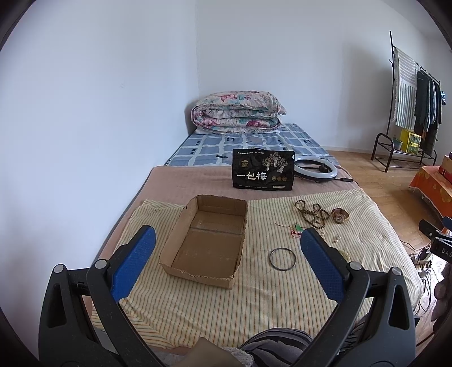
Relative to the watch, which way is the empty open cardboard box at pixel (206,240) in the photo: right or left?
left
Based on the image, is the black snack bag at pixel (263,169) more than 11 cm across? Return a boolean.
true
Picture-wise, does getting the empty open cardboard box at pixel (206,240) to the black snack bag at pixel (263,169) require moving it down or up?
up
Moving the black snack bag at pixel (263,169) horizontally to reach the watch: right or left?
right
